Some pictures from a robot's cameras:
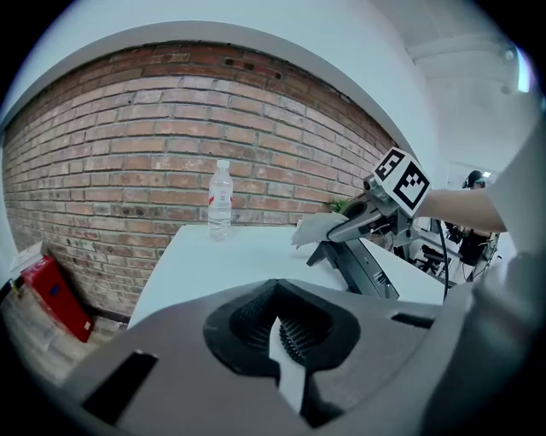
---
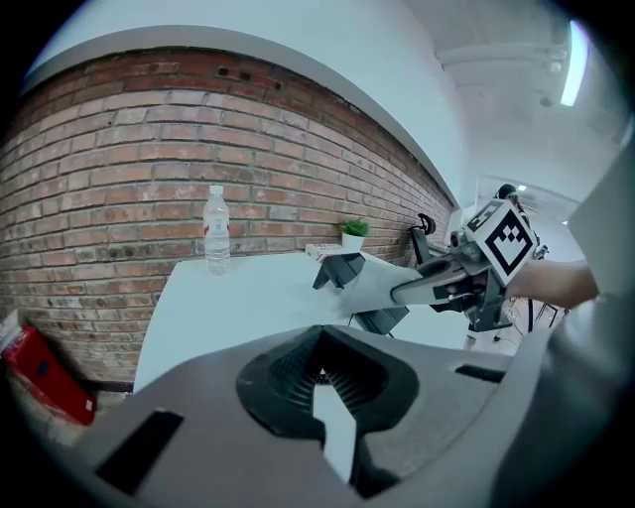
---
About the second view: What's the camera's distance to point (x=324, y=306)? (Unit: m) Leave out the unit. 0.322
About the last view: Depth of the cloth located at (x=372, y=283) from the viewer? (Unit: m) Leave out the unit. 0.216
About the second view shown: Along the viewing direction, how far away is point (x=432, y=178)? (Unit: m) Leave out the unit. 1.184
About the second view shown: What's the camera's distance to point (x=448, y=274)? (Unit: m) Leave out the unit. 0.150
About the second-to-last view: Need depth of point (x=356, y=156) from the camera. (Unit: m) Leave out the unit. 0.608
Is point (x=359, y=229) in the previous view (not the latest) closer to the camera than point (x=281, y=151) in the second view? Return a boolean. true
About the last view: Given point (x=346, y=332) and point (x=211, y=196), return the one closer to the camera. point (x=346, y=332)
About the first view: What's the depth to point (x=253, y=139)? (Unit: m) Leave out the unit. 0.417
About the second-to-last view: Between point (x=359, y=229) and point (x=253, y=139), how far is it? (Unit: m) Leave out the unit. 0.433
